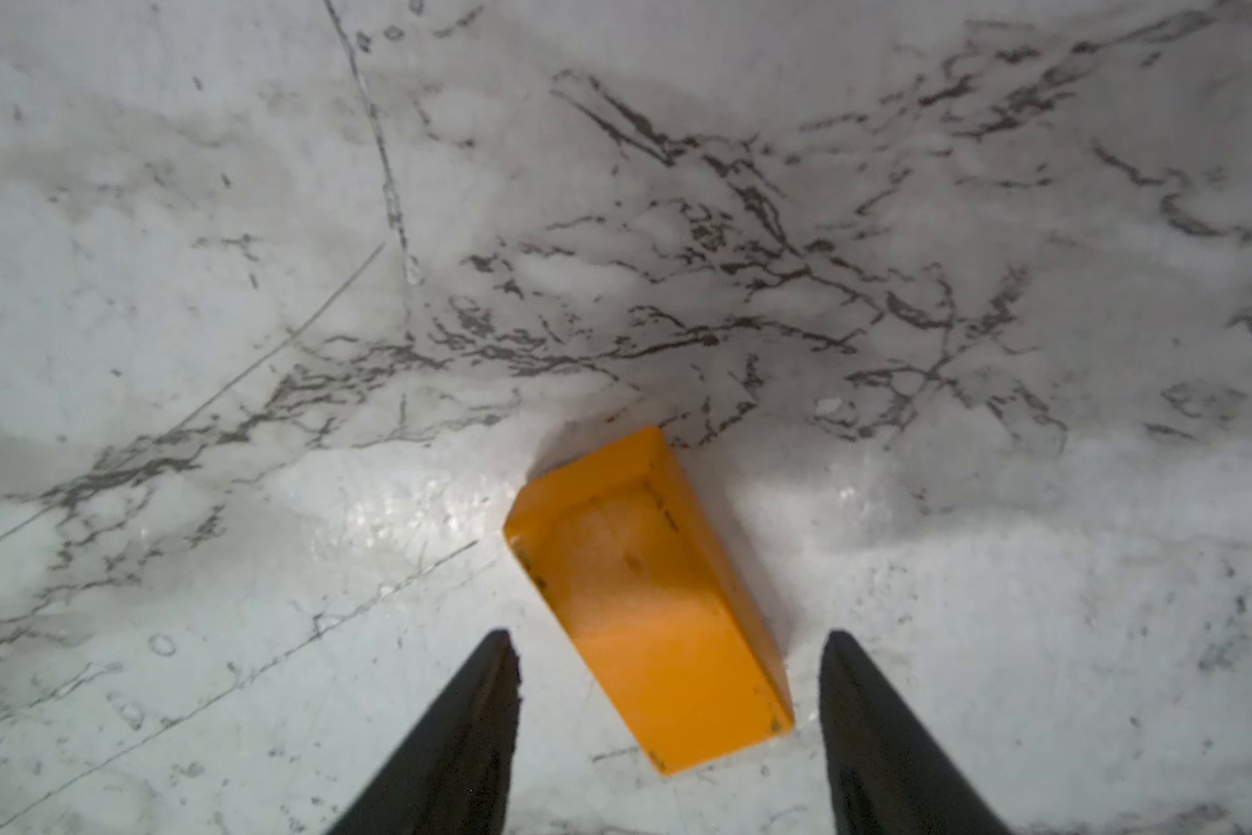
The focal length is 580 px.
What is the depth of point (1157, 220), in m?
0.09
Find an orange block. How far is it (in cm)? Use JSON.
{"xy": [618, 547], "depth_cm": 9.4}
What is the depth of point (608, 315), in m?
0.10
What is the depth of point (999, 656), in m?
0.12
